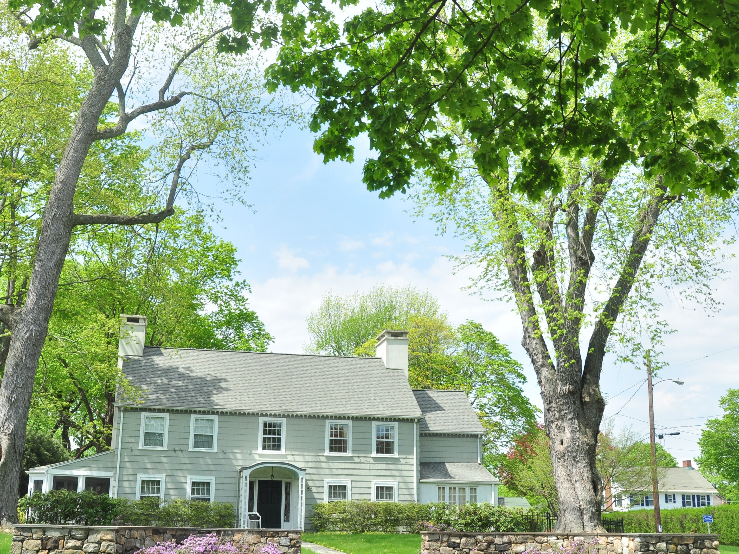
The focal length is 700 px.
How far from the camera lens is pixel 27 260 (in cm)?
2167

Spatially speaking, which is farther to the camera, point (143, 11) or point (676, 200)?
point (676, 200)

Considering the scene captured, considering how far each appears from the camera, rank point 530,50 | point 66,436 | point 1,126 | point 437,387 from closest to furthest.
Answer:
point 530,50 < point 1,126 < point 66,436 < point 437,387

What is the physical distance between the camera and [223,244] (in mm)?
36164

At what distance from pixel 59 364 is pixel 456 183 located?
861 inches

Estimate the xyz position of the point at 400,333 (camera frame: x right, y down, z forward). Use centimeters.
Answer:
(134, 249, 3074)

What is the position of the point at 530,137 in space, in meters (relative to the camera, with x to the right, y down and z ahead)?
(1.65, -1.43, 7.21)

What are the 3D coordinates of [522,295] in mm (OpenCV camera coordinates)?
(3720, 442, 17116)

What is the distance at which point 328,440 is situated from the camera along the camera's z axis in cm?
2668

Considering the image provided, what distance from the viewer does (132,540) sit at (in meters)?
11.9

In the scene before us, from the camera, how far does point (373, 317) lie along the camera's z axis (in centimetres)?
4602

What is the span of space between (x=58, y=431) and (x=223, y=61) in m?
26.5

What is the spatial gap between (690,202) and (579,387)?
4.99 meters

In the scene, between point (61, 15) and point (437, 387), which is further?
point (437, 387)

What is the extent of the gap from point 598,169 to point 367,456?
15212 millimetres

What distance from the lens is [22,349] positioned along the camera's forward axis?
15637mm

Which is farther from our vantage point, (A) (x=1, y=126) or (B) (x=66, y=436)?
(B) (x=66, y=436)

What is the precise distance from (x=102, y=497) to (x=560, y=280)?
45.6ft

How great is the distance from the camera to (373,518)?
998 inches

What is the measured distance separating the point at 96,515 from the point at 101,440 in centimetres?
1136

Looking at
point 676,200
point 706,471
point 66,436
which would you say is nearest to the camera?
point 676,200

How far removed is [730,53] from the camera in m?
6.17

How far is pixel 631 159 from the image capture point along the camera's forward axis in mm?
7257
